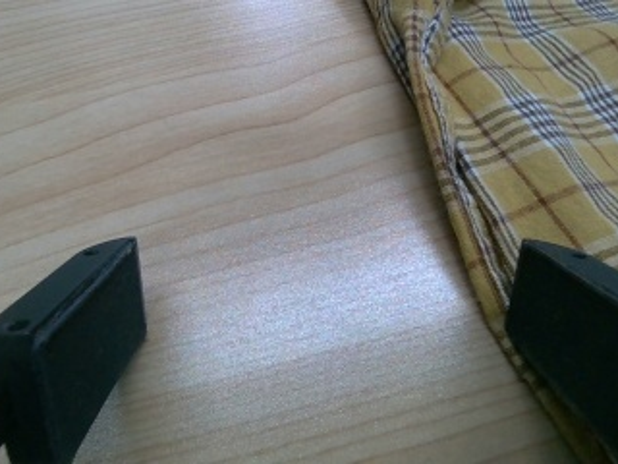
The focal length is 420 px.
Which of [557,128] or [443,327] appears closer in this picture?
[443,327]

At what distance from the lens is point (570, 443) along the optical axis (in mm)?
90

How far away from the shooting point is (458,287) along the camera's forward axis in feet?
0.348

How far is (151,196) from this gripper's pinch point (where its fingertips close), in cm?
5.1

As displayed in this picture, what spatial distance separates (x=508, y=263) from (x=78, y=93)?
0.451ft

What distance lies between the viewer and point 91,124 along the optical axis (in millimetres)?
126

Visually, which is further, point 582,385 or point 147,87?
point 147,87

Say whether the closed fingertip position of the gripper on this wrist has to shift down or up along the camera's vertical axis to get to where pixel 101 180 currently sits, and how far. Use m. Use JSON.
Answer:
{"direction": "up", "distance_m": 0.022}

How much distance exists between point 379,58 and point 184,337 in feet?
0.361

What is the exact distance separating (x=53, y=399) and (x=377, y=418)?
0.207ft

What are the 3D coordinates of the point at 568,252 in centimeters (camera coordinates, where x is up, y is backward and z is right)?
(-0.4, -8.0, 4.8)

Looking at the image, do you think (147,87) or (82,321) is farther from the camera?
(147,87)

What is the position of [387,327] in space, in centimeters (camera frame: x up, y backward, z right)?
(-2.3, -10.0, 1.8)

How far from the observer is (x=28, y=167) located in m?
0.117

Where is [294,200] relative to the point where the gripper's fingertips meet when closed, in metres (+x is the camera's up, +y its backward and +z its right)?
(0.016, -0.002, -0.008)

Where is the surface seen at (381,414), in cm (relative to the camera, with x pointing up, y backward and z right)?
(-3.9, -9.1, 1.6)

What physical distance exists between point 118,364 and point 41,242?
0.050 m

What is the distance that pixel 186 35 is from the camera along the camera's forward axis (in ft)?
0.482

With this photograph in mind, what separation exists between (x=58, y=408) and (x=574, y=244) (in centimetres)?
11.5

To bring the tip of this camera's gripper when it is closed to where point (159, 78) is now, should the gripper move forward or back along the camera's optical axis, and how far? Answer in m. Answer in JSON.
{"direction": "forward", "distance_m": 0.023}

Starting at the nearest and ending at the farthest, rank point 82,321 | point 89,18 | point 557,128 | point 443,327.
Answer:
point 82,321 < point 443,327 < point 557,128 < point 89,18

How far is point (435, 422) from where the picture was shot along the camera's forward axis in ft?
0.298

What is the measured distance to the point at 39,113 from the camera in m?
0.127

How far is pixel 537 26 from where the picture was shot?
5.98 inches

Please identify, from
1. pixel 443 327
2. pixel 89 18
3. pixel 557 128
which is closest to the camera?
pixel 443 327

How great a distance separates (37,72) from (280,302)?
0.115 meters

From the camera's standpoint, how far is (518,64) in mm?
138
